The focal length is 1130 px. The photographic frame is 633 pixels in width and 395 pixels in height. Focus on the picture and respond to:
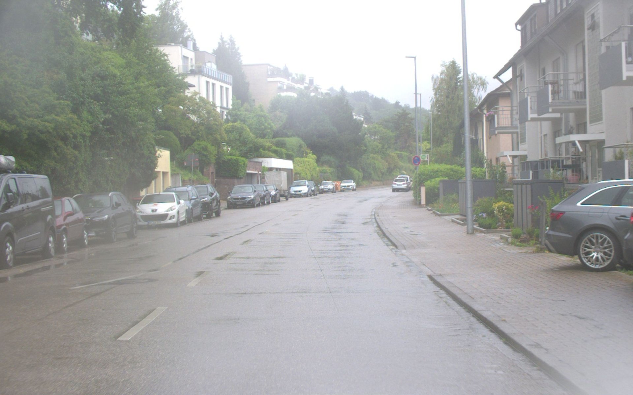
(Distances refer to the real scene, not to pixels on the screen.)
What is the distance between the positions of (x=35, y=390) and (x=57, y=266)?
678 inches

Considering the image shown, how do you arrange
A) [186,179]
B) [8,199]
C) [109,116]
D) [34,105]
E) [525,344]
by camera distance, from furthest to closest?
1. [186,179]
2. [109,116]
3. [34,105]
4. [8,199]
5. [525,344]

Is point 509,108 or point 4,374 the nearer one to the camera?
point 4,374

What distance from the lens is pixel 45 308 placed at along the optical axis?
51.4 feet

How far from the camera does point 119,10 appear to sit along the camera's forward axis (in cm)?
7283

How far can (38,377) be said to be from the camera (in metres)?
9.56

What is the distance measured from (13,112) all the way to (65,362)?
82.6 feet

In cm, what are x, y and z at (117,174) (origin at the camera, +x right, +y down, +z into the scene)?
(-874, -82, 5021)

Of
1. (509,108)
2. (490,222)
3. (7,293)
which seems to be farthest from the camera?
(509,108)

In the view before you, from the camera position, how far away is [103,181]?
1892 inches

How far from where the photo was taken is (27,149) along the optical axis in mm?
34552

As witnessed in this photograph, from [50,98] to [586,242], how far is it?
72.1 feet

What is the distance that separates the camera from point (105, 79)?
49276mm

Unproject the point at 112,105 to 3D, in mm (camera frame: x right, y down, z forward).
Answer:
(-8679, -3758, 48680)

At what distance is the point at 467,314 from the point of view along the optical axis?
1442 cm

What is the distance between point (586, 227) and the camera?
1725cm

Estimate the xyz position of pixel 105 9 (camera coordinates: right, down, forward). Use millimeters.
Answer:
(-12787, -11185, 69069)

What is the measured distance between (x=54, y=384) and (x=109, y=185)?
133 feet

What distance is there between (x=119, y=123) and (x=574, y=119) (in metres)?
19.4

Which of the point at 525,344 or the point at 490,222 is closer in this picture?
the point at 525,344

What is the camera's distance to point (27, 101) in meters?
34.0

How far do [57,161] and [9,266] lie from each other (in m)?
13.3

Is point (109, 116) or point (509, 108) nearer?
point (109, 116)
